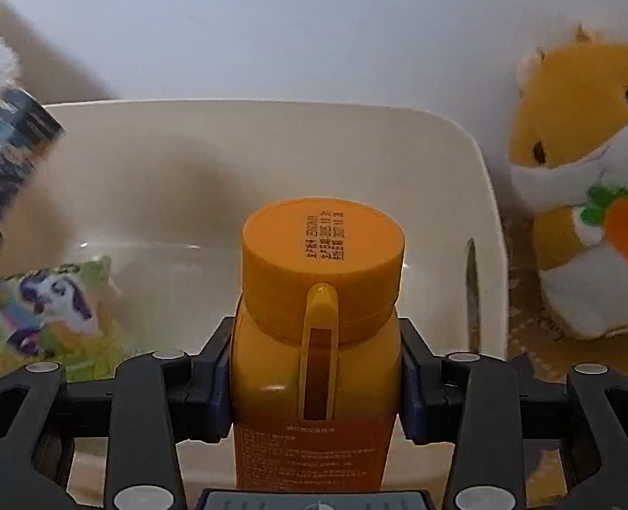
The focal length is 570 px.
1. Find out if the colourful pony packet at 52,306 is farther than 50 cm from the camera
Nope
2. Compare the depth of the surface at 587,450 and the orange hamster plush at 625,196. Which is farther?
orange hamster plush at 625,196
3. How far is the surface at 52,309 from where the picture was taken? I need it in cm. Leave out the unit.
27.4
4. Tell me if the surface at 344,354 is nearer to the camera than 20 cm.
Yep
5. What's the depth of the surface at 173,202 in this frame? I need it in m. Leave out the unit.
0.366
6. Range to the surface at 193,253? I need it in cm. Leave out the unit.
38.4
